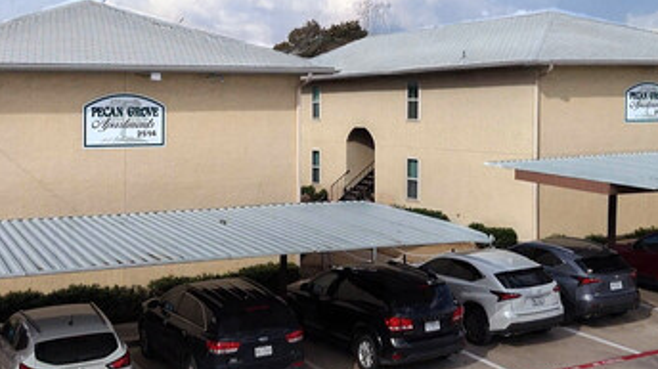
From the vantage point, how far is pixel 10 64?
16.0 metres

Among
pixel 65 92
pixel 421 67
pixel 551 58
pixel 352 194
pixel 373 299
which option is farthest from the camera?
pixel 352 194

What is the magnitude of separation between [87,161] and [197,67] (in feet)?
10.1

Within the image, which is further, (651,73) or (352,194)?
(352,194)

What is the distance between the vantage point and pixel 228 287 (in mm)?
13087

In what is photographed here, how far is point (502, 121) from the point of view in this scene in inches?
920

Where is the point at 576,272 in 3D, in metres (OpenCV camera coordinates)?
(4.78, 1.69, 15.50)

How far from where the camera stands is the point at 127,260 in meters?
11.7

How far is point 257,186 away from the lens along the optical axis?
18.8 metres

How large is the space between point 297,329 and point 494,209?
12.9 metres

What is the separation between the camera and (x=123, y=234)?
14.0 meters

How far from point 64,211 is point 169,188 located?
2243 millimetres

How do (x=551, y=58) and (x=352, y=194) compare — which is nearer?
(x=551, y=58)

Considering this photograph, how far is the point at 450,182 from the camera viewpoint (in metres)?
25.9

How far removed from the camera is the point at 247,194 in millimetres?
18747

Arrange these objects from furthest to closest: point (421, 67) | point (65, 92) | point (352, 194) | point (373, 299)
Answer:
point (352, 194)
point (421, 67)
point (65, 92)
point (373, 299)

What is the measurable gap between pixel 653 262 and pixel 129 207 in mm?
11738

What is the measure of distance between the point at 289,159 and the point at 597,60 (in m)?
9.48

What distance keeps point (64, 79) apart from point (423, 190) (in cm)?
1374

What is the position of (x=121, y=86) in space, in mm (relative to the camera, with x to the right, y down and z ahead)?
(-4442, -2101, 17374)

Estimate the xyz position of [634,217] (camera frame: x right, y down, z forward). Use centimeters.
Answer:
(910, 97, 2381)

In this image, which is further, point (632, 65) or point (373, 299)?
point (632, 65)

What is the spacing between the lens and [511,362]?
13.7 meters
